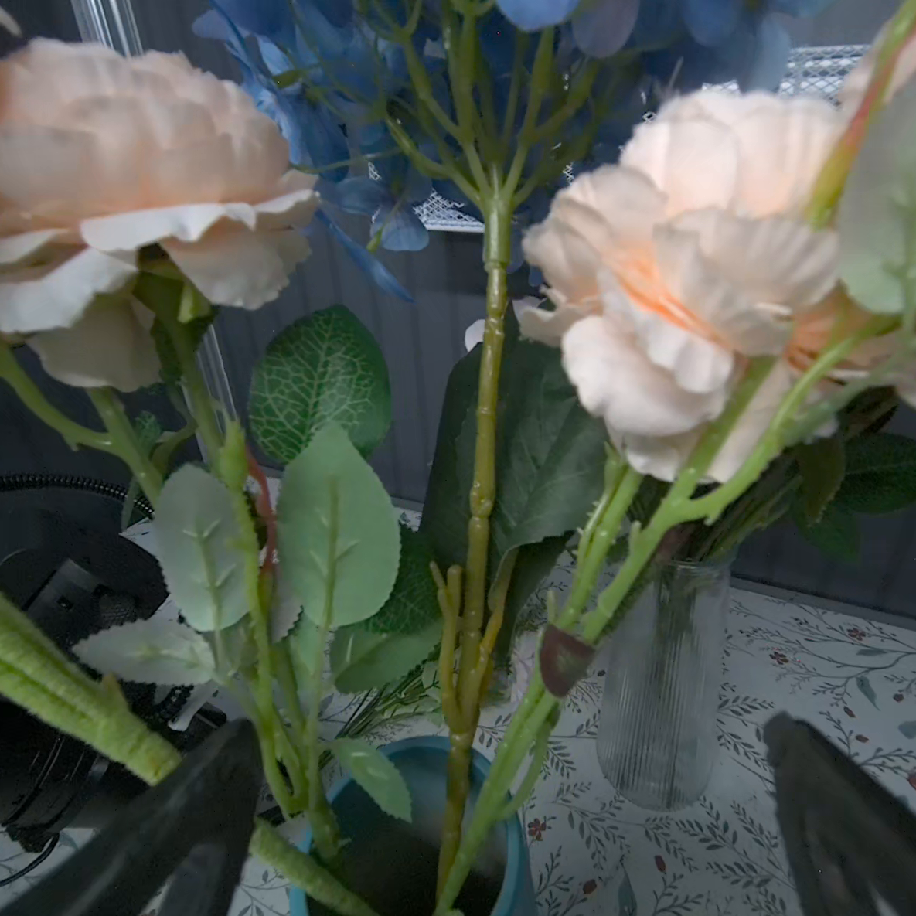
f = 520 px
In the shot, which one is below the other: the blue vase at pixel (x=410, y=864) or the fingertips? the blue vase at pixel (x=410, y=864)
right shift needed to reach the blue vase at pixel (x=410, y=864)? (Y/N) N
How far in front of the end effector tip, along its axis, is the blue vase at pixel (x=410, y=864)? 4.6 cm
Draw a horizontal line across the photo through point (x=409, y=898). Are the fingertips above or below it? above
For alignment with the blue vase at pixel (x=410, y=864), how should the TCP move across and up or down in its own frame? left: 4.3 cm, down: 12.5 cm
